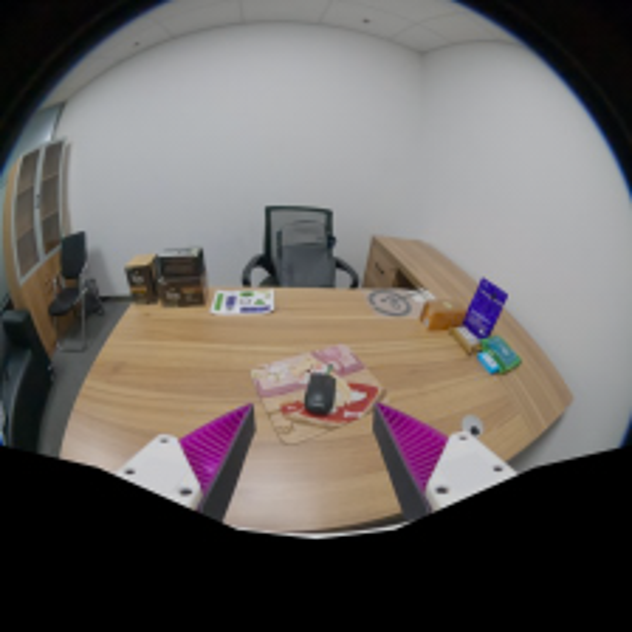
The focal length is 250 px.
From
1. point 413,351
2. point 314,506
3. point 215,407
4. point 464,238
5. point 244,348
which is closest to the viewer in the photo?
point 314,506

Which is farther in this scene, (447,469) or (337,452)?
(337,452)

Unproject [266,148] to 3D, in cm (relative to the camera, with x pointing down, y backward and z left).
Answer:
(-117.5, -142.5, 35.2)

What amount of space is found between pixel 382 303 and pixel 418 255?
0.73 m

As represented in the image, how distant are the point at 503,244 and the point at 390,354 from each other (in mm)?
1000

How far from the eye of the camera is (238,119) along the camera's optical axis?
125.1 centimetres

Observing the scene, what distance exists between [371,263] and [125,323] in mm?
1456

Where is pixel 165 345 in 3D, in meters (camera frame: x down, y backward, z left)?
(0.080, -0.550, 0.393)

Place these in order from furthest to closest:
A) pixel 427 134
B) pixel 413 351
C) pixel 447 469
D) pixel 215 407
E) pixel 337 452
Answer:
pixel 427 134, pixel 413 351, pixel 215 407, pixel 337 452, pixel 447 469

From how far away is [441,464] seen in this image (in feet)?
0.25

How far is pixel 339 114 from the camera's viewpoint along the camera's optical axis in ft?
4.37

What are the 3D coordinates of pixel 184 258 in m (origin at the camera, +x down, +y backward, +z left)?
(-0.161, -0.621, 0.376)

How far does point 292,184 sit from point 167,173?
3.216ft

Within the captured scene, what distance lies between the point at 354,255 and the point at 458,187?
1.02 meters

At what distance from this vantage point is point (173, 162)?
52.23 inches

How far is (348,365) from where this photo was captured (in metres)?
0.58

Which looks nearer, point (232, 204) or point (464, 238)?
point (464, 238)

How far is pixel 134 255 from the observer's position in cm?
164.5

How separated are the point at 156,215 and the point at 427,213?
6.971 ft

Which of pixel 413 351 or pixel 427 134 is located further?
pixel 427 134

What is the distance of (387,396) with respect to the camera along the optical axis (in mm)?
517

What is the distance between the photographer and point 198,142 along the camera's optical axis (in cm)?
128.9

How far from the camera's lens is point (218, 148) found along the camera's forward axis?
1353 mm
